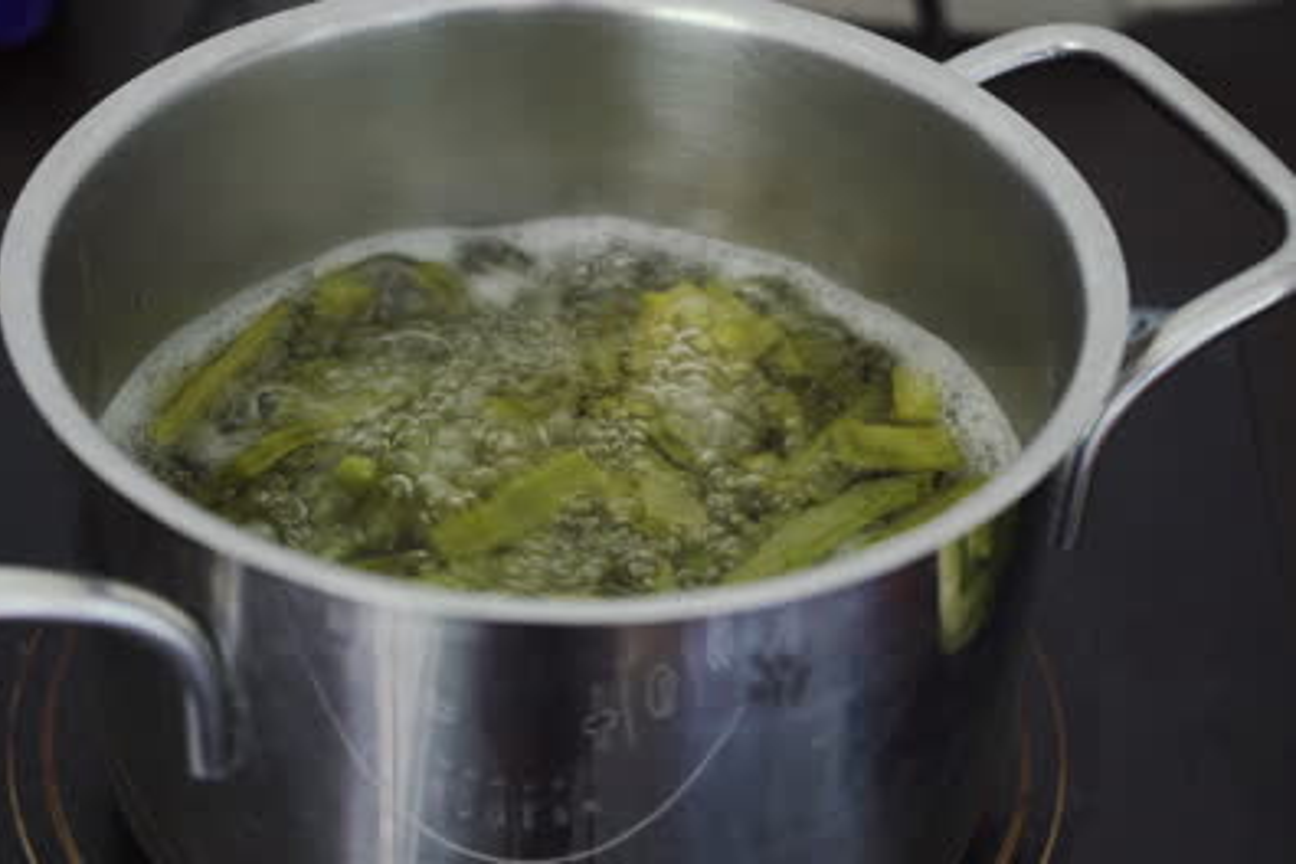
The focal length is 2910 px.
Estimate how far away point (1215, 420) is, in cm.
64.2
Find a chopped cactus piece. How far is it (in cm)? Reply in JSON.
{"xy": [829, 525], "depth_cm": 55.9}
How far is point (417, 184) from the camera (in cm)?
63.6
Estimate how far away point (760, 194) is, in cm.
62.7
